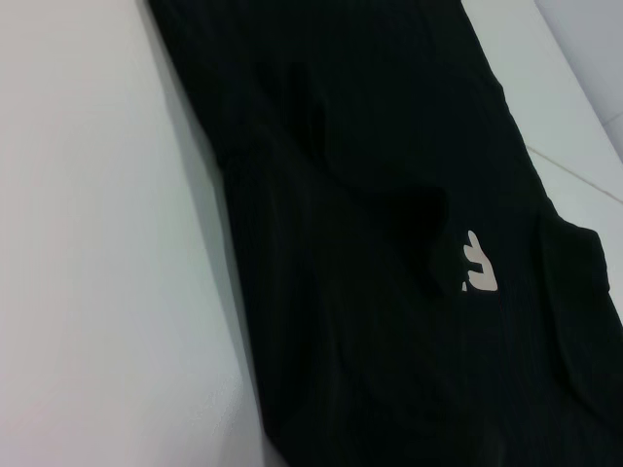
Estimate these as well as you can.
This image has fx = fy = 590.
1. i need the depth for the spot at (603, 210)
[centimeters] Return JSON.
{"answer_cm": 72.9}
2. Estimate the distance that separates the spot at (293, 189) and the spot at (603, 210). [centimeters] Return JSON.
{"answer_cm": 57.3}
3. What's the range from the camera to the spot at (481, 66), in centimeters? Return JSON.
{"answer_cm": 64.4}
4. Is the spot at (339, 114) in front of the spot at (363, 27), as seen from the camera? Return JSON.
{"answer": true}
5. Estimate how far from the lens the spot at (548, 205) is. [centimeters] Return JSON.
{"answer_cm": 57.7}
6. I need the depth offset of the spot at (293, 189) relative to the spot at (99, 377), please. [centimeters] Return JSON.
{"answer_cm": 9.7}
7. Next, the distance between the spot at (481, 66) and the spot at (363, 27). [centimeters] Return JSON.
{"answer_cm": 22.4}
